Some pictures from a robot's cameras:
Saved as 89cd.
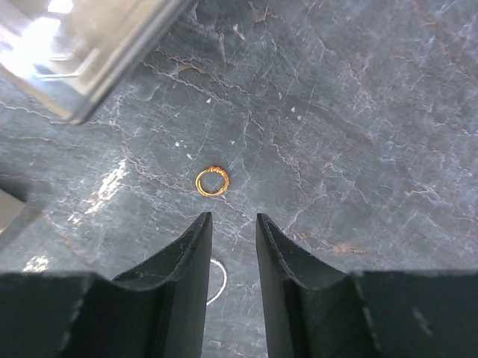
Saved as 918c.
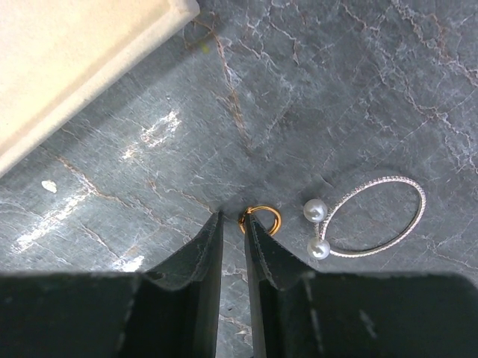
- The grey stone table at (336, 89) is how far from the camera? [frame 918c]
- Looks like 119 millimetres.
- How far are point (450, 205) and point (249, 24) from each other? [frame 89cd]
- It comes to 240 millimetres.
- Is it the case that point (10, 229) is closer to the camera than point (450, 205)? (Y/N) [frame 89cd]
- Y
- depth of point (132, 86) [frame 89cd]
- Around 162 millimetres.
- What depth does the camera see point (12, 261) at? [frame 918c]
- It's roughly 165 millimetres from the lens.
